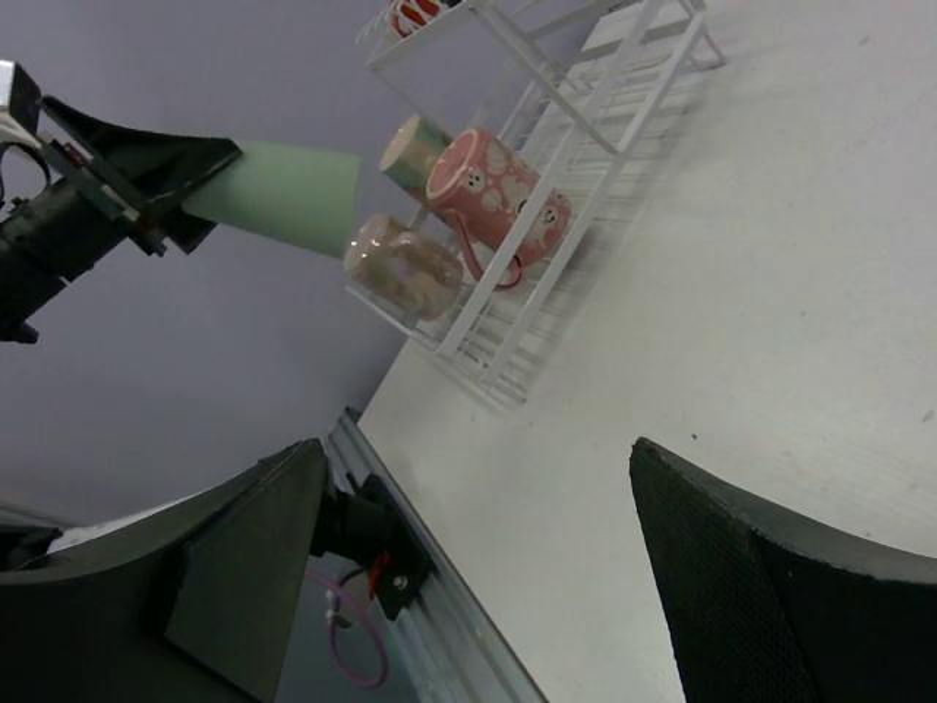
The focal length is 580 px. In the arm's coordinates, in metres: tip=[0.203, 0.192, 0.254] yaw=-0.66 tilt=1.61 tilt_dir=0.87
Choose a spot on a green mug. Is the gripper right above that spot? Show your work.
Green mug: at (286, 194)
Going straight down, the gripper lands at: (872, 633)
Offset right in the picture ≈ -0.181 m
Offset up in the picture ≈ 0.298 m
Picture right, in the arm's axes = (cos(yaw), sin(yaw)) = (cos(-0.66), sin(-0.66)) = (0.790, -0.613)
Picture up, in the arm's axes = (-sin(yaw), cos(yaw)) = (0.613, 0.790)
Move = offset right · picture right + offset up · picture up = -0.181 · (0.790, -0.613) + 0.298 · (0.613, 0.790) = (0.040, 0.346) m
New position = tip + move = (0.203, 0.192) + (0.040, 0.346) = (0.243, 0.538) m
Distance to move = √(0.040² + 0.346²) = 0.348 m
Lined up (within 0.02 m)? 0.348 ≥ 0.02, so no
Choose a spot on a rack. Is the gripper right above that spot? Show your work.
Rack: at (513, 337)
Going straight down, the gripper lands at: (872, 633)
Offset right in the picture ≈ -0.168 m
Offset up in the picture ≈ 0.283 m
Picture right, in the arm's axes = (cos(yaw), sin(yaw)) = (cos(-0.66), sin(-0.66)) = (0.790, -0.613)
Picture up, in the arm's axes = (-sin(yaw), cos(yaw)) = (0.613, 0.790)
Move = offset right · picture right + offset up · picture up = -0.168 · (0.790, -0.613) + 0.283 · (0.613, 0.790) = (0.041, 0.327) m
New position = tip + move = (0.203, 0.192) + (0.041, 0.327) = (0.244, 0.519) m
Distance to move = √(0.041² + 0.327²) = 0.330 m
Lined up (within 0.02 m)? 0.330 ≥ 0.02, so no
